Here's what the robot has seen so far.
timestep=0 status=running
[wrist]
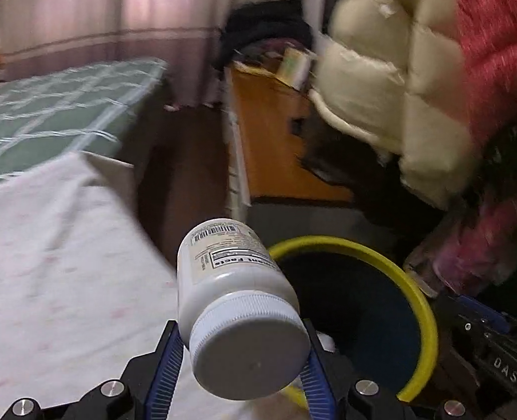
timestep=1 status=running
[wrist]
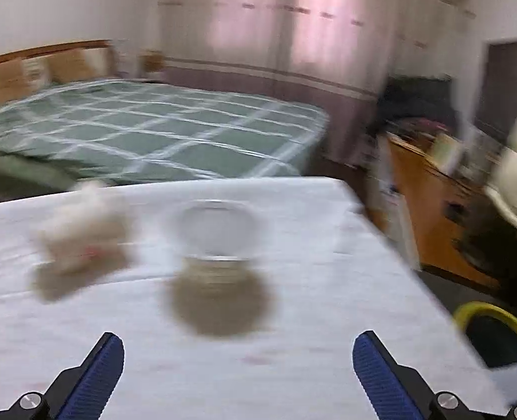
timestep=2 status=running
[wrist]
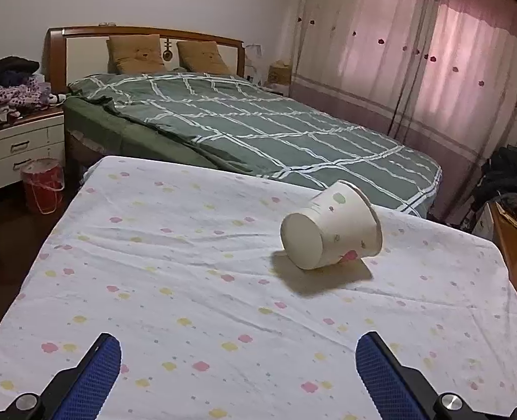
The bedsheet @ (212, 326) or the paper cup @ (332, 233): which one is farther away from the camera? the paper cup
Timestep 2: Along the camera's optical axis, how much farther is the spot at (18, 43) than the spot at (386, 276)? about 0.99 m
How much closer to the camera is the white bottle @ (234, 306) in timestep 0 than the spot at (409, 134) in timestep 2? 2.57 m
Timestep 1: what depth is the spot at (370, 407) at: about 0.19 m
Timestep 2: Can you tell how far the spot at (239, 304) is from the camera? about 0.22 m
